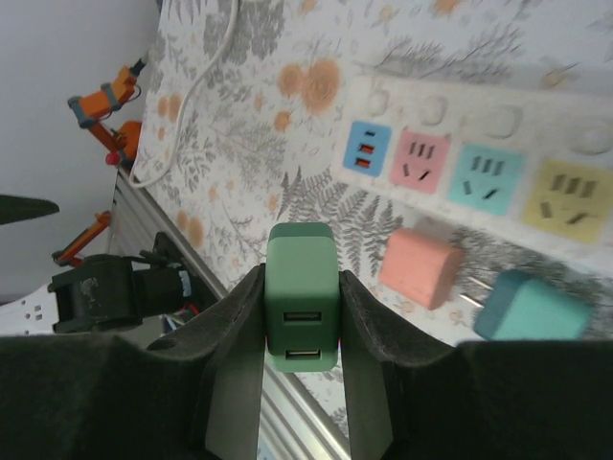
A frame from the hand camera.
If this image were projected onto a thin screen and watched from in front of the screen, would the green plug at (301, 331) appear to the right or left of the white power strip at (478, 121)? Left
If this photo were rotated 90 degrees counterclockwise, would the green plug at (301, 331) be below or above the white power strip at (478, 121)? Below
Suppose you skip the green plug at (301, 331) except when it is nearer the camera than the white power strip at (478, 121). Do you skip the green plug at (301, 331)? No
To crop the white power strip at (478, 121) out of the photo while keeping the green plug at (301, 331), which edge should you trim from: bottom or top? Top
